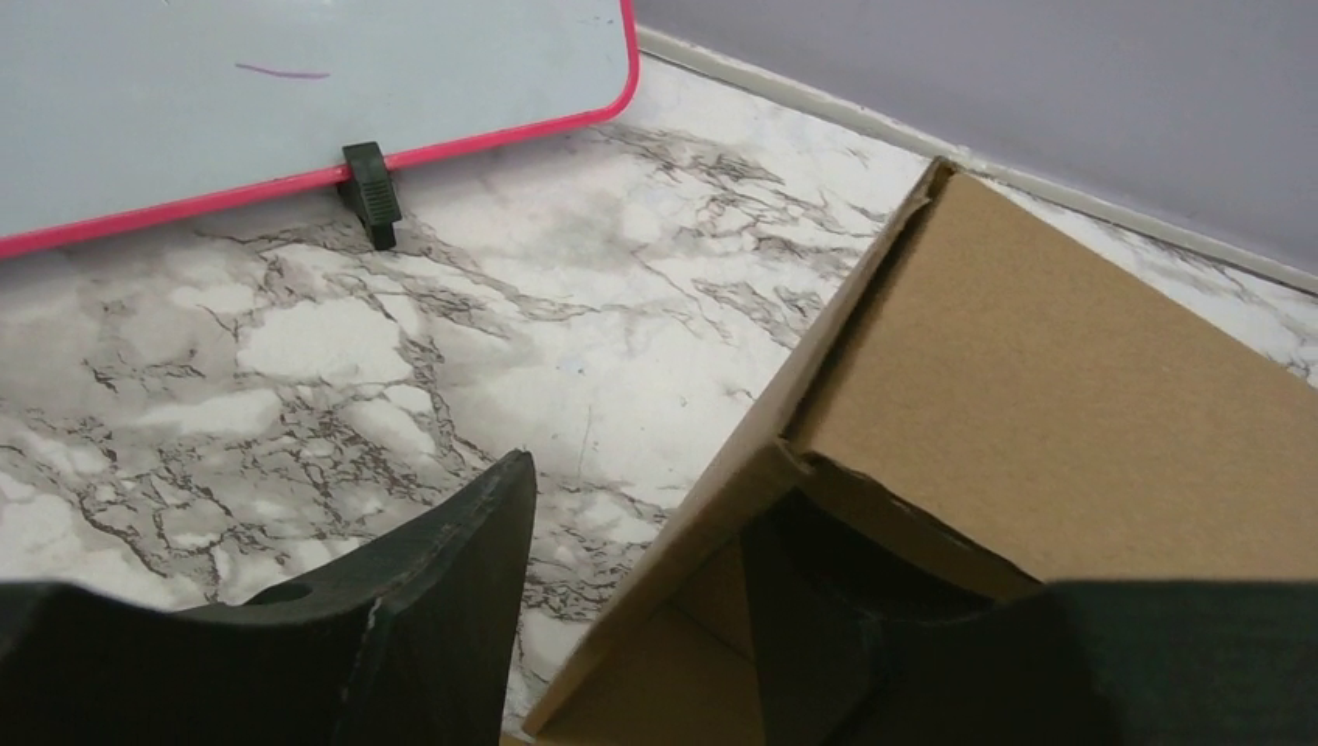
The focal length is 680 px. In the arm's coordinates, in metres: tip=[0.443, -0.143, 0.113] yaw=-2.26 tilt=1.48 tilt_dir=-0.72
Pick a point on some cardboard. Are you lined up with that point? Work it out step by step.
Cardboard: pixel (1009, 411)
Spot straight below the gripper: (566, 595)
Offset right in the image: about 0.026 m
Offset up in the image: about -0.029 m (measured parallel to the ground, though from here the point appears above the landing spot)
Image right, in the arm's axes = (cos(yaw), sin(yaw)) = (cos(-2.26), sin(-2.26)) = (-0.636, -0.772)
Image up, in the arm's axes = (-sin(yaw), cos(yaw)) = (0.772, -0.636)
Move = offset right * image right + offset up * image up = 0.026 * (-0.636, -0.772) + (-0.029) * (0.772, -0.636) = (-0.039, -0.002) m
Goal = tip + move = (0.443, -0.143) + (-0.039, -0.002) = (0.404, -0.145) m
Distance to move = sqrt((-0.039)^2 + (-0.002)^2) = 0.039 m
Lined up (within 0.02 m)? 0.039 >= 0.02, so no
